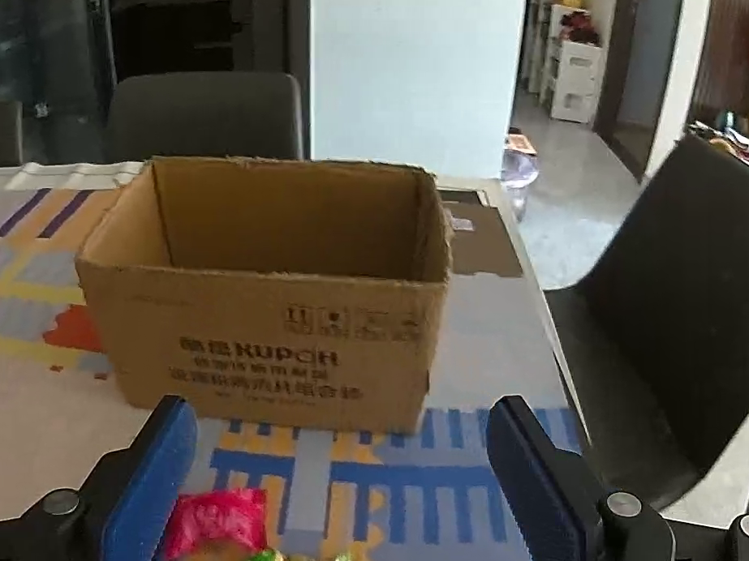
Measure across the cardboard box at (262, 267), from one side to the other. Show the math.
True span ~ 20.4 cm
Edge pixels: (255, 420), (268, 161)
Span in the image = sqrt((268 - 255)**2 + (420 - 161)**2) = 259 px
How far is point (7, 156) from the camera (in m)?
0.81
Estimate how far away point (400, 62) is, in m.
1.36
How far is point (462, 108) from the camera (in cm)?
142.2
